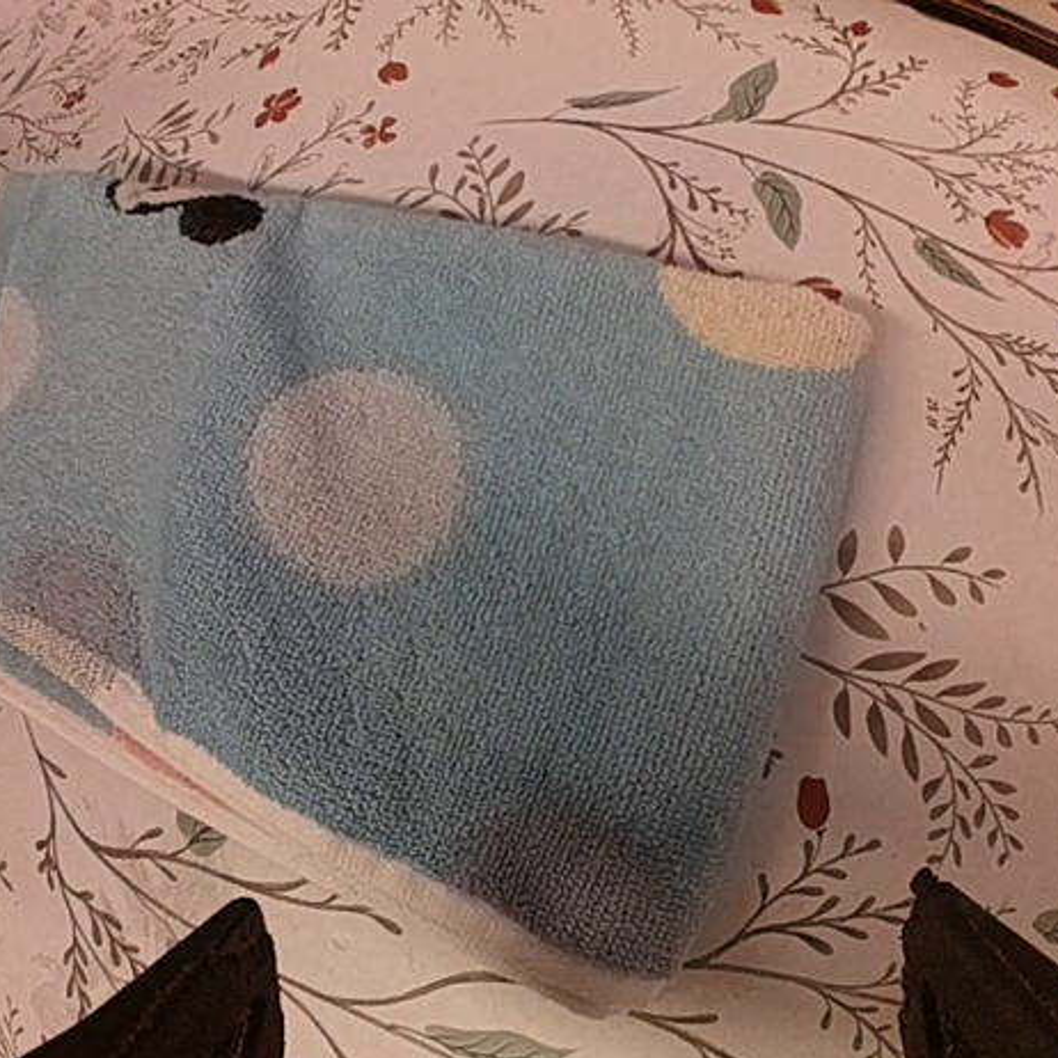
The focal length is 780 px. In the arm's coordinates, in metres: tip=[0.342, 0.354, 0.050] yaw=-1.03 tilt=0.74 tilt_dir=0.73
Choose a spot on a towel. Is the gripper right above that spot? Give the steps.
Towel: at (397, 532)
Where the gripper would land: (622, 901)
Gap right in the image: about -0.042 m
Gap up in the image: about 0.068 m
Image right, in the arm's axes = (cos(yaw), sin(yaw)) = (cos(-1.03), sin(-1.03)) = (0.515, -0.857)
Image up, in the arm's axes = (-sin(yaw), cos(yaw)) = (0.857, 0.515)
Move = gap right * image right + gap up * image up = -0.042 * (0.515, -0.857) + 0.068 * (0.857, 0.515) = (0.037, 0.071) m
Goal = tip + move = (0.342, 0.354) + (0.037, 0.071) = (0.379, 0.425) m
Distance to move = sqrt(0.037^2 + 0.071^2) = 0.080 m
Lined up (within 0.02 m)? 0.080 >= 0.02, so no
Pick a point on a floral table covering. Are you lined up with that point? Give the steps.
Floral table covering: at (1047, 699)
Where the gripper would land: (622, 901)
Gap right in the image: about 0.081 m
Gap up in the image: about 0.030 m
Image right, in the arm's axes = (cos(yaw), sin(yaw)) = (cos(-1.03), sin(-1.03)) = (0.515, -0.857)
Image up, in the arm's axes = (-sin(yaw), cos(yaw)) = (0.857, 0.515)
Move = gap right * image right + gap up * image up = 0.081 * (0.515, -0.857) + 0.030 * (0.857, 0.515) = (0.067, -0.054) m
Goal = tip + move = (0.342, 0.354) + (0.067, -0.054) = (0.409, 0.300) m
Distance to move = sqrt(0.067^2 + (-0.054)^2) = 0.086 m
Lined up (within 0.02 m)? 0.086 >= 0.02, so no
